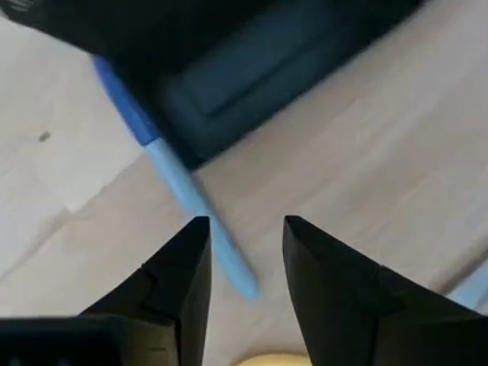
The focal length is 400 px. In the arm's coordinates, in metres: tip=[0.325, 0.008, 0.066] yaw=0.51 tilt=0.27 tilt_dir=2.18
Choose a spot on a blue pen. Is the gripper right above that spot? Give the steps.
Blue pen: at (177, 178)
Going straight down, the gripper lands at: (233, 188)
Error right in the picture ≈ -0.026 m
Error up in the picture ≈ 0.005 m
Picture right, in the arm's axes = (cos(yaw), sin(yaw)) = (cos(0.51), sin(0.51)) = (0.873, 0.488)
Picture up, in the arm's axes = (-sin(yaw), cos(yaw)) = (-0.488, 0.873)
Move = error right · picture right + error up · picture up = -0.026 · (0.873, 0.488) + 0.005 · (-0.488, 0.873) = (-0.025, -0.008) m
Goal = tip + move = (0.325, 0.008) + (-0.025, -0.008) = (0.300, 0.000) m
Length of the move = √((-0.025)² + (-0.008)²) = 0.026 m
Lined up (within 0.02 m)? 0.026 ≥ 0.02, so no
